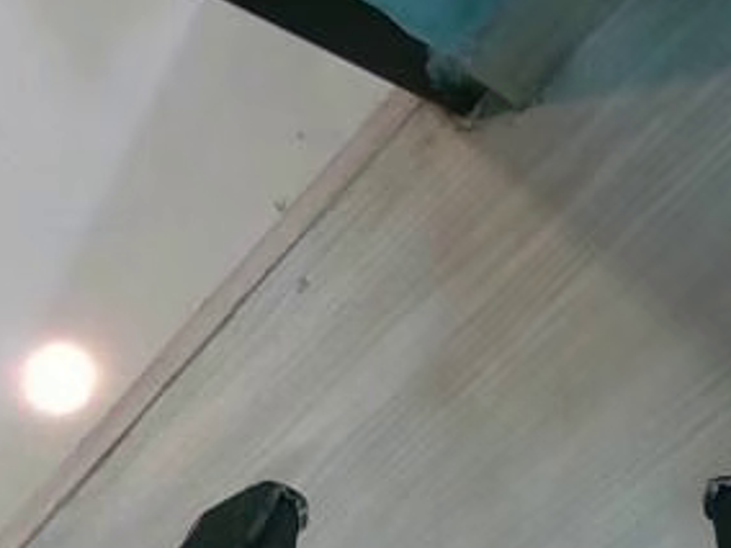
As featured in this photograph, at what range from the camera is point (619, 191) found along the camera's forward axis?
1.676ft

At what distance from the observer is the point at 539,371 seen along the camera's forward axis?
516mm

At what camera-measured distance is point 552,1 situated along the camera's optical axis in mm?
509

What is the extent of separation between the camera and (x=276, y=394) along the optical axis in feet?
1.903

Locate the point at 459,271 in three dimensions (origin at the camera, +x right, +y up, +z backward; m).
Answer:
(0.049, 0.001, -0.543)

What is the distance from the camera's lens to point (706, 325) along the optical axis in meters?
0.482

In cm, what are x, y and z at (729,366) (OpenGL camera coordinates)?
(16.9, -4.3, -47.4)

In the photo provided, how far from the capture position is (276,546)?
10.0 centimetres

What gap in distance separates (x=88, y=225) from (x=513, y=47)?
27.8 centimetres

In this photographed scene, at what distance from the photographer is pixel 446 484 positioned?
0.531 metres

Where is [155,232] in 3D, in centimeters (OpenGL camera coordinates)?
(-11.9, 2.3, -61.2)

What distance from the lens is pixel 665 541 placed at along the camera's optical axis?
47.9 centimetres

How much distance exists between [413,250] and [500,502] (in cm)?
14.0

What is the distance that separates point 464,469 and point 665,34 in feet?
0.779

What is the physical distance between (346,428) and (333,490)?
0.113 feet

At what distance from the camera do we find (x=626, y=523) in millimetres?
488

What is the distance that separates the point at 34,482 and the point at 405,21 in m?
0.369

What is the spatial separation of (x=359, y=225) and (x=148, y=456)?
18.7cm
